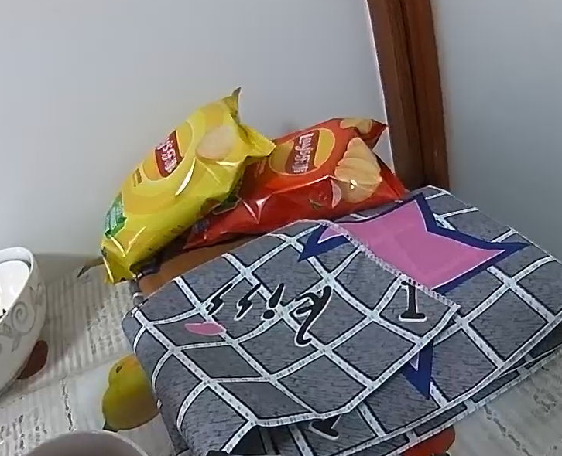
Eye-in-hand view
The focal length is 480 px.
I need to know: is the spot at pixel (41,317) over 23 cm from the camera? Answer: Yes
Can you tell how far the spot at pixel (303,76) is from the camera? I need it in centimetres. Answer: The depth is 53.8 cm.
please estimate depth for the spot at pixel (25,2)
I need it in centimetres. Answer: Its depth is about 38.6 cm.
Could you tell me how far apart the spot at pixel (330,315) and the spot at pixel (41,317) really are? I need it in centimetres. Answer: Just about 25.5 cm.
